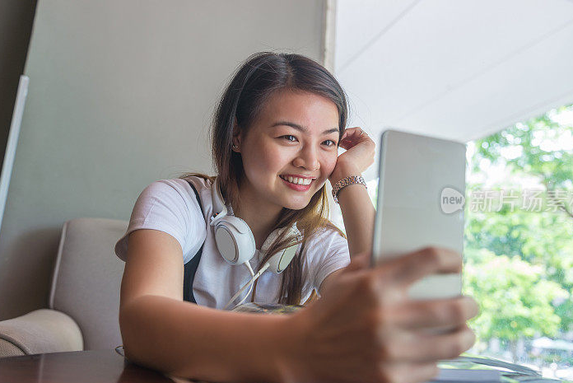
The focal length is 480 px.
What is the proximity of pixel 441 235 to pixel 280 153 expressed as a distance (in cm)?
61

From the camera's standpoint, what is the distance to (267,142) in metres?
1.02

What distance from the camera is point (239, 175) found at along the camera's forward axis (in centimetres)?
118

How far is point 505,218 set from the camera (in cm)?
314

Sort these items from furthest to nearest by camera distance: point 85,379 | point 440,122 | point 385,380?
point 440,122
point 85,379
point 385,380

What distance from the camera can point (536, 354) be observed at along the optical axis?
3233 millimetres

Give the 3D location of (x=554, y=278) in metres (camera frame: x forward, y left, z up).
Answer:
(2.99, -1.70, -0.55)

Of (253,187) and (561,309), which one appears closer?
(253,187)

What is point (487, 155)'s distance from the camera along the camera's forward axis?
339 centimetres

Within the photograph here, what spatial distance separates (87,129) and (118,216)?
0.99 feet

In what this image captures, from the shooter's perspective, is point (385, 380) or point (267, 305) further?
point (267, 305)

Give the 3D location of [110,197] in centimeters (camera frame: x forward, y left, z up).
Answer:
(158, 58, -2)

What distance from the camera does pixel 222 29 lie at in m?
1.82

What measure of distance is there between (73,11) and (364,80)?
7.45 ft

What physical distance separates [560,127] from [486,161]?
50cm

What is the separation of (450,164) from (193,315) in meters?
0.28

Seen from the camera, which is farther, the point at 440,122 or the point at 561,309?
the point at 440,122

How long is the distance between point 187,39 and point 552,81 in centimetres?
244

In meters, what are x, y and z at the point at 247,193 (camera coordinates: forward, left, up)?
(1.15, 0.09, -0.01)

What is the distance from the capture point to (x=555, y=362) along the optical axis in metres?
3.07

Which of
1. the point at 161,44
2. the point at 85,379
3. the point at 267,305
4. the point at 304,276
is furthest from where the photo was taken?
the point at 161,44

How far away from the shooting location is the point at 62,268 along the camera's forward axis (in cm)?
138

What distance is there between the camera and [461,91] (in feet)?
11.0
